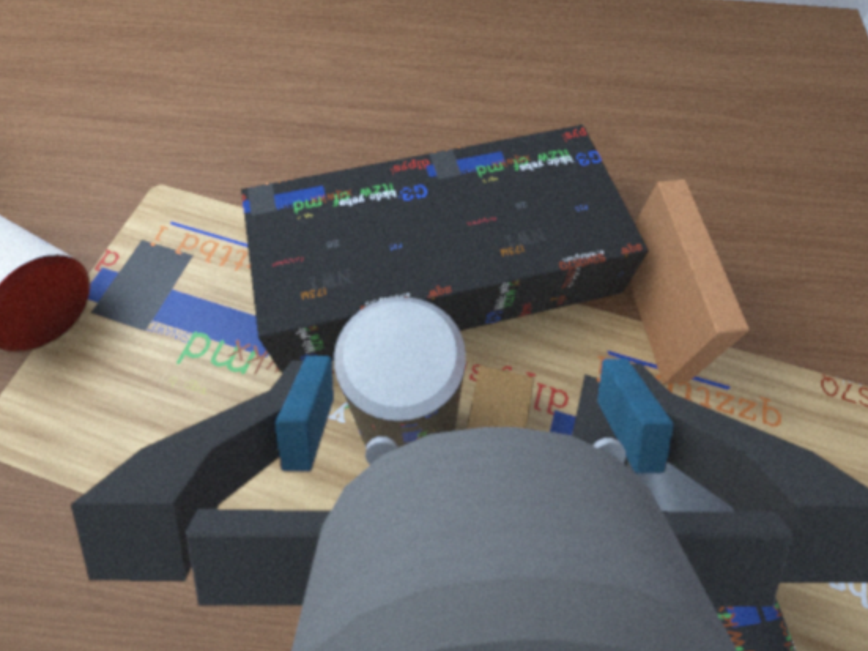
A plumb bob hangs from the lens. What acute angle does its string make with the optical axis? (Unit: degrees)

25 deg

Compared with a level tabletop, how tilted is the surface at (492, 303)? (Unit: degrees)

90 deg

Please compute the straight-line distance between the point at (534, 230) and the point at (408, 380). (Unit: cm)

16.3 centimetres

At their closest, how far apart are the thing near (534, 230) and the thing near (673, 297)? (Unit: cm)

0.7 centimetres

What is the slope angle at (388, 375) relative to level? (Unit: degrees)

0 deg

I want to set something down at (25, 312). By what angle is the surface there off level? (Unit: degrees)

90 deg

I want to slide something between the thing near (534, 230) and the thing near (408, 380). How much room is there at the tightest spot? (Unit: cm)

3.3 centimetres

